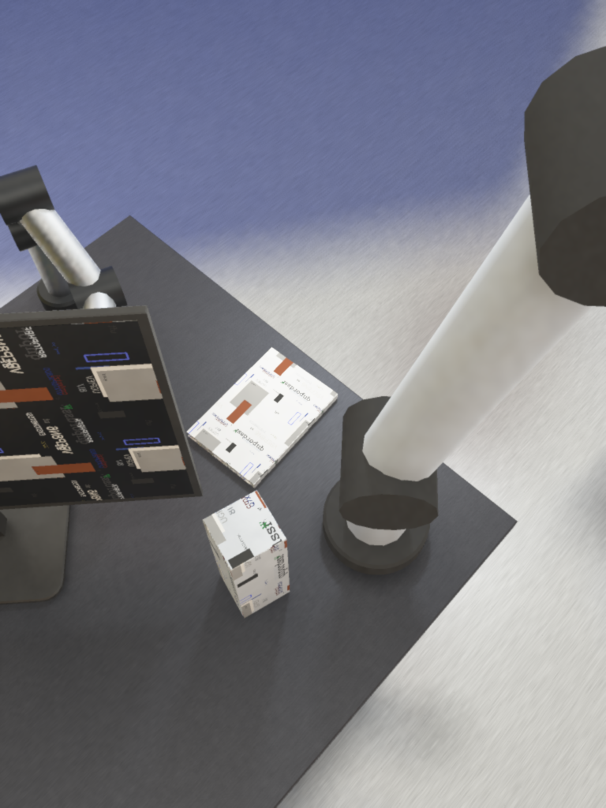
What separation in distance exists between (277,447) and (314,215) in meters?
1.517

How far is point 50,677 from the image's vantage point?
3.096 ft

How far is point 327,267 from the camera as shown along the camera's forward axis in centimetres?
233.9

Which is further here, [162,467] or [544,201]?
[162,467]

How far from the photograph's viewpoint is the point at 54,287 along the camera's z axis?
116.4 centimetres

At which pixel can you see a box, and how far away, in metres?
(249, 552), 0.806 metres

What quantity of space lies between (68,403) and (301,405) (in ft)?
1.517

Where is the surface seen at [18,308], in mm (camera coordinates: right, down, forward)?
(-456, -152, 1217)

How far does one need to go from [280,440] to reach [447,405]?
455mm

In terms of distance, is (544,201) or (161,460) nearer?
(544,201)

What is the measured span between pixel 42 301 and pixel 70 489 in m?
0.425

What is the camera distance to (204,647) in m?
0.961

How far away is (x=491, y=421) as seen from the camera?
6.816 feet

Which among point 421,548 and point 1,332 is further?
point 421,548

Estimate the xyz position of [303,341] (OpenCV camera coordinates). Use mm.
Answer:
(1, -182, 2206)

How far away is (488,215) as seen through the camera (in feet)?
8.012

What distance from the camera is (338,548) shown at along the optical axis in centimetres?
98.9

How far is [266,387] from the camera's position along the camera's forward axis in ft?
3.709
